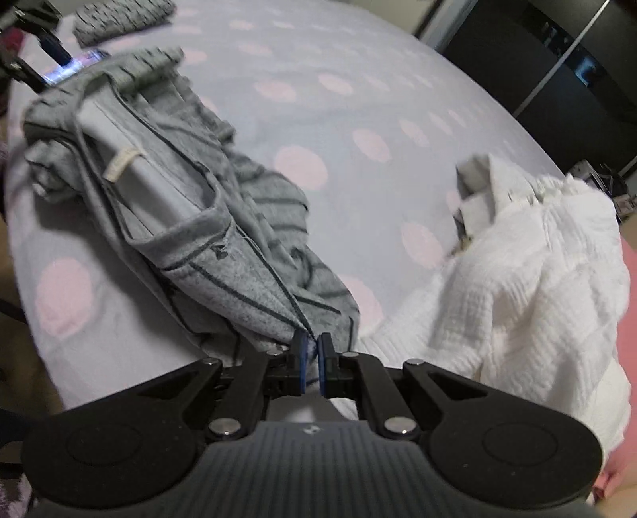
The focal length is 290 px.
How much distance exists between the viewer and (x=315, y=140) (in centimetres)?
34.1

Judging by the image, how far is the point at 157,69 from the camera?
9.65 inches

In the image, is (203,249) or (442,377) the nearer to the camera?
(442,377)

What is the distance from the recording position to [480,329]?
0.578 ft

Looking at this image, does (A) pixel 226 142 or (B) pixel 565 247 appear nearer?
(B) pixel 565 247

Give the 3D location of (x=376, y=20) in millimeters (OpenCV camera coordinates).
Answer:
(290, -1144, 1005)

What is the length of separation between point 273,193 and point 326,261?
0.076m

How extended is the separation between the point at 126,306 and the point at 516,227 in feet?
1.088

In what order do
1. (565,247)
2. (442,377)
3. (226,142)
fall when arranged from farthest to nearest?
(226,142), (565,247), (442,377)

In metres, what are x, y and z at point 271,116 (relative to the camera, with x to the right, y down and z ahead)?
(-0.052, -0.186, 0.334)

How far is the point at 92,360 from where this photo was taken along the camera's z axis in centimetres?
16.2

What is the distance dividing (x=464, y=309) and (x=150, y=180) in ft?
0.707

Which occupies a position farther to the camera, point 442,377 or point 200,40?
point 200,40

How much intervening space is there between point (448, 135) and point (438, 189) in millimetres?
213

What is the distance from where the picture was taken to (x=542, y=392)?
0.391 ft

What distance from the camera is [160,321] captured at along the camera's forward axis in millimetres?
196

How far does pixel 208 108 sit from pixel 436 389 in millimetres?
352

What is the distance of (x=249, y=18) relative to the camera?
20.66 inches

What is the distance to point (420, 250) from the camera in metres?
0.313

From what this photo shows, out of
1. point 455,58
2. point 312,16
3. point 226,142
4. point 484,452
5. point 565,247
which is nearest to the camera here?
point 484,452

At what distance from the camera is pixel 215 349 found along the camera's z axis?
0.196 m

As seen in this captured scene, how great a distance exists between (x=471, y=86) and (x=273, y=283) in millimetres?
1253

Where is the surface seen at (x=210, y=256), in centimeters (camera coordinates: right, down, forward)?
(-5.2, -0.5, 14.5)
